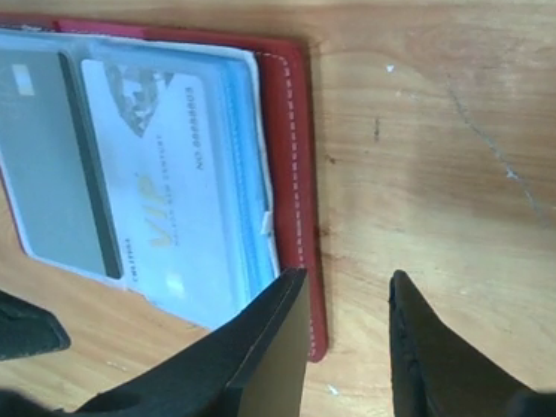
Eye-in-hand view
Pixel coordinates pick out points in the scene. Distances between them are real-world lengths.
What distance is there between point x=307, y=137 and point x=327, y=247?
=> 3.5 cm.
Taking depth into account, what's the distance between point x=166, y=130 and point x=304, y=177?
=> 4.6 cm.
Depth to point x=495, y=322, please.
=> 16.7 cm.
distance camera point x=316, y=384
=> 22.3 cm.
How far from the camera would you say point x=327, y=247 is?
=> 19.5 cm.
